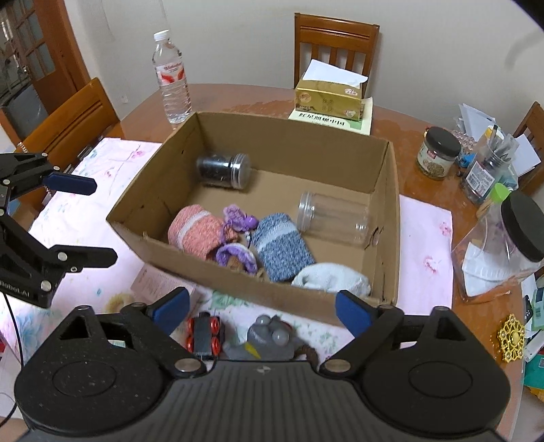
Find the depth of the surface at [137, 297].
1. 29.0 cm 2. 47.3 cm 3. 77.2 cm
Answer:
1. 29.0 cm
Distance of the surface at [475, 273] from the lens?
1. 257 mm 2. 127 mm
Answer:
1. 257 mm
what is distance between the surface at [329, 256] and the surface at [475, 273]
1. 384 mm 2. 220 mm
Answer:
2. 220 mm
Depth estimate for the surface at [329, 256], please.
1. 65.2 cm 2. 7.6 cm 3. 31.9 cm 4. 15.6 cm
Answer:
3. 31.9 cm
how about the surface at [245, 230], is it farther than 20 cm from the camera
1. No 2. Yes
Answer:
2. Yes
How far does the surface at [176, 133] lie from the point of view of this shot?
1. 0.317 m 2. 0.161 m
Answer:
1. 0.317 m
